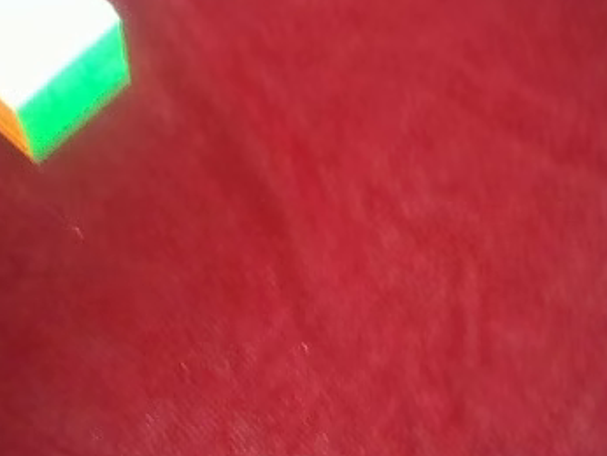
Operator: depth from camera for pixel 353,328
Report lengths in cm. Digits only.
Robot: 42.5
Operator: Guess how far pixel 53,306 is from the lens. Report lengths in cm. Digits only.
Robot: 41.8
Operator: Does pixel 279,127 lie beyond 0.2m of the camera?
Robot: Yes.
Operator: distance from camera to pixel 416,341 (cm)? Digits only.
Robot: 42.5
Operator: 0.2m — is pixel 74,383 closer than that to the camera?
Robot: No.
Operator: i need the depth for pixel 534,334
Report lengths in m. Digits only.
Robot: 0.430
